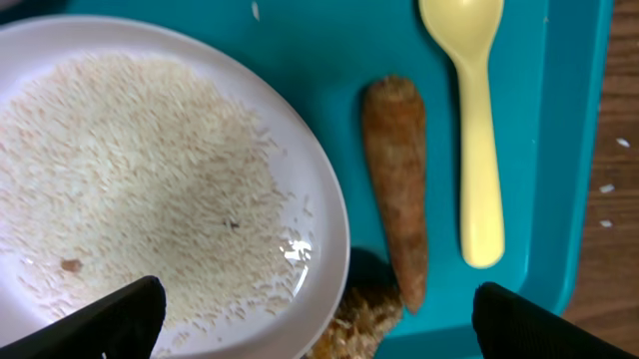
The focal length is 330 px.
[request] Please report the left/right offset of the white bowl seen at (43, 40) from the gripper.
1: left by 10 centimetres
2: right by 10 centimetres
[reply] 1
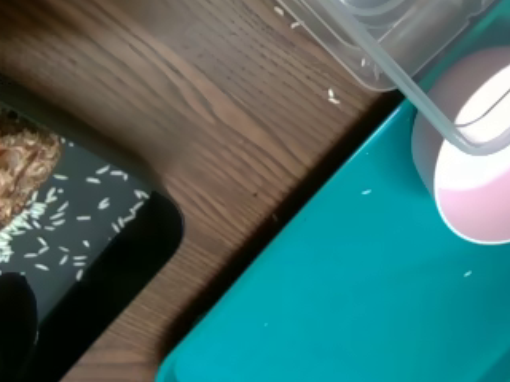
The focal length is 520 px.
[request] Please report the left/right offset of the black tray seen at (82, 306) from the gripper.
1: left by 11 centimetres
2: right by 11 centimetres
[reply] 1
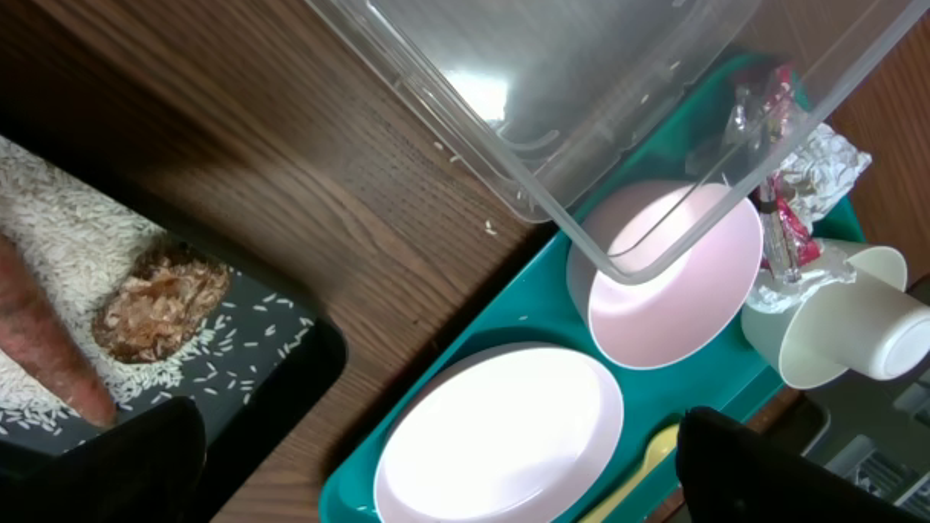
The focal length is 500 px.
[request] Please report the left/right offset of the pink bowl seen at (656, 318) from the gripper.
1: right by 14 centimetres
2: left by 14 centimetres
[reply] 1
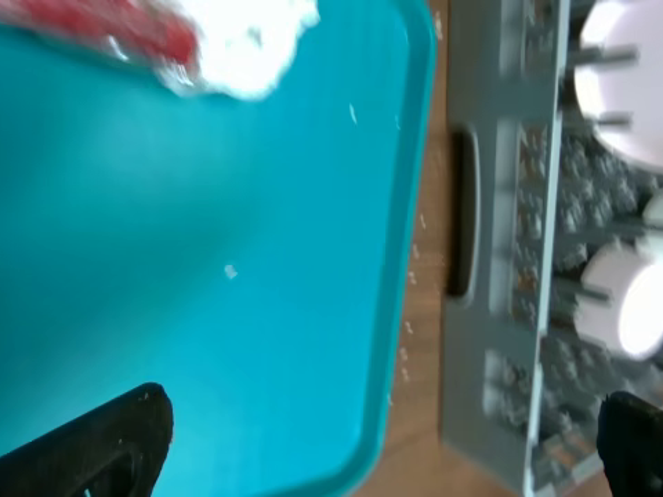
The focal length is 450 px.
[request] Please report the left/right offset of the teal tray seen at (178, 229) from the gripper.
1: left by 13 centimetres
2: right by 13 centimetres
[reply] 1
